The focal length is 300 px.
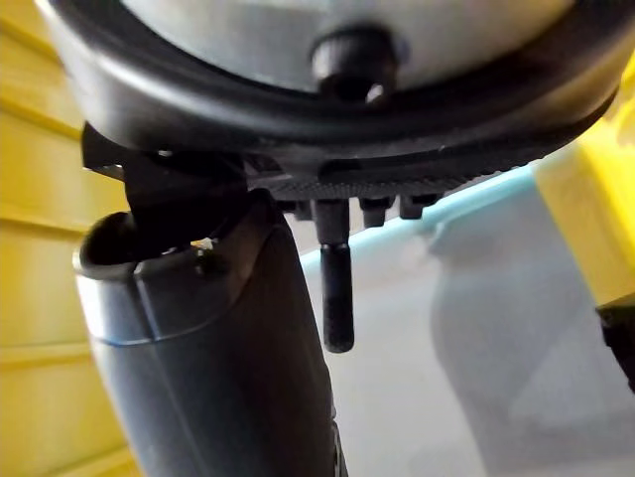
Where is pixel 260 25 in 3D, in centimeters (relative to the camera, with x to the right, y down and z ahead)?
(-1.1, -3.7, 5.1)

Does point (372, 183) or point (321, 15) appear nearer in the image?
point (321, 15)

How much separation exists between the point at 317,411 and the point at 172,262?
2.19 inches

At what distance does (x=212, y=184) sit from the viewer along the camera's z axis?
6.9cm

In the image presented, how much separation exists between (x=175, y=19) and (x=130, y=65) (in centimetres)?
1.2

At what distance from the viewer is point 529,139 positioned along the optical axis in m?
0.069

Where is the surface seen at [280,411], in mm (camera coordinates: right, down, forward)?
(-10, 38, 68)

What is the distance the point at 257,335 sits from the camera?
0.205 feet

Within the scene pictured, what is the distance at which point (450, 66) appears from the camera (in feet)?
0.188

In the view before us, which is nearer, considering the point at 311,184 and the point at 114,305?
the point at 114,305

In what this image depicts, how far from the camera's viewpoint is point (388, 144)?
65 millimetres

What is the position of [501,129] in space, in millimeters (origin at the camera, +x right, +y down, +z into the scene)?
(38, -24, 65)

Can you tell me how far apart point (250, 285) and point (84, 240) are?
41mm

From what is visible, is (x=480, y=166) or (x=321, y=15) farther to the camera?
(x=480, y=166)

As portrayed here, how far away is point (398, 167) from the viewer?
75 mm

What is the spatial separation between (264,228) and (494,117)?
5.5cm

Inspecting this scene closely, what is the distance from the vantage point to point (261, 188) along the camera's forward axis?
0.273ft

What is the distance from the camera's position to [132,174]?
0.072 metres

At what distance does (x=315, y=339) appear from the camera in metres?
0.086

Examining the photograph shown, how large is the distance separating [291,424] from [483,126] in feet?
0.263

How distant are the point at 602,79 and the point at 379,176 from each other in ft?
0.161
